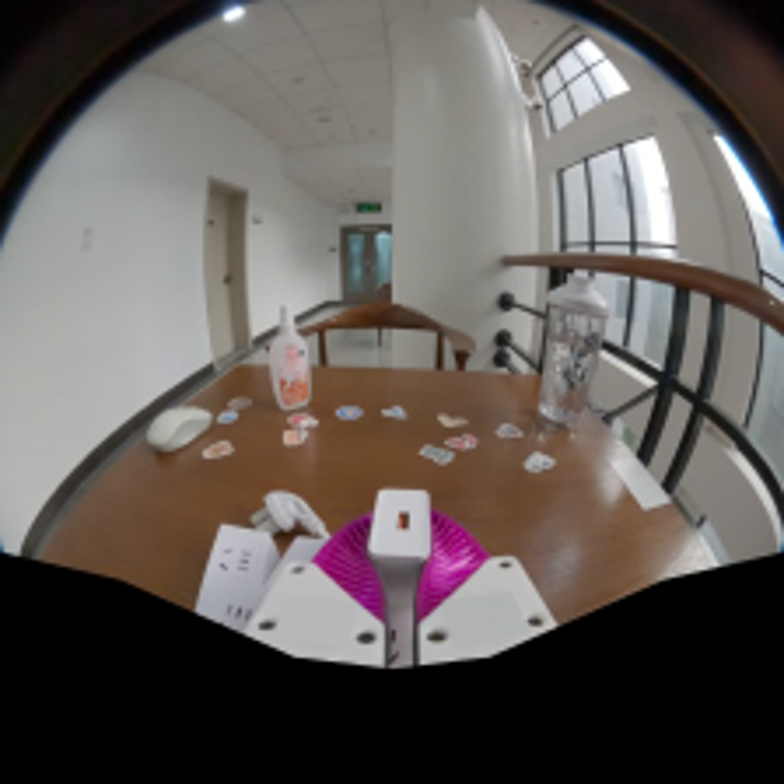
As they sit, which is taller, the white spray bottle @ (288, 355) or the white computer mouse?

The white spray bottle

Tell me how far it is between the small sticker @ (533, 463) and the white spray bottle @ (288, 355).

13.2 in

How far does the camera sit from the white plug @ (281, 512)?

8.1 in

